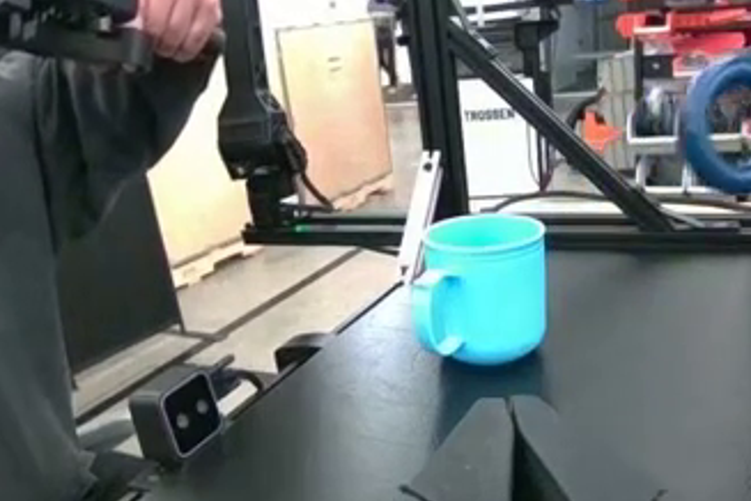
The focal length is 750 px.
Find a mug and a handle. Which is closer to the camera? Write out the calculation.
Mug: pixel (478, 295), depth ≈ 50.5 cm
Handle: pixel (733, 74), depth ≈ 37.6 cm
Compare the depths: 37.6 < 50.5
Closer: handle
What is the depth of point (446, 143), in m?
0.783
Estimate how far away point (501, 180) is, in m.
3.892
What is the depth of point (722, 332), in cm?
54.4
